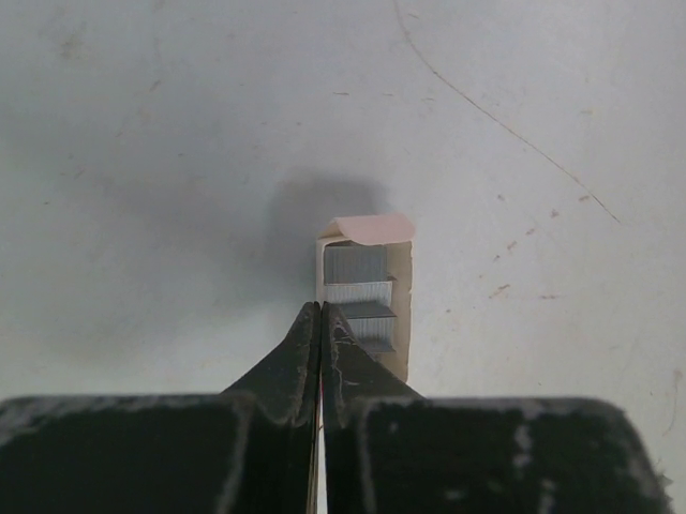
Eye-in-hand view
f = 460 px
Q: How far off is the small pale stapler near [399, 281] from whoever took this picture? Reply in plain English.
A: The small pale stapler near [399, 281] sits about 160mm away.
Q: Please determine how far apart the small pale stapler near [399, 281] and the point at [624, 237] are. Reply in plain English.
A: About 138mm.
Q: Give the depth of the point at [553, 35] relative to the camera. Reply in plain English.
A: Around 189mm.
Q: Depth-wise, the point at [624, 237] or the point at [28, 207]: which comes first? Reply in plain English.
A: Should be the point at [28, 207].
Q: Tell me the distance between the camera and the point at [517, 197]. Reply in plain English.
A: Its depth is about 195mm.
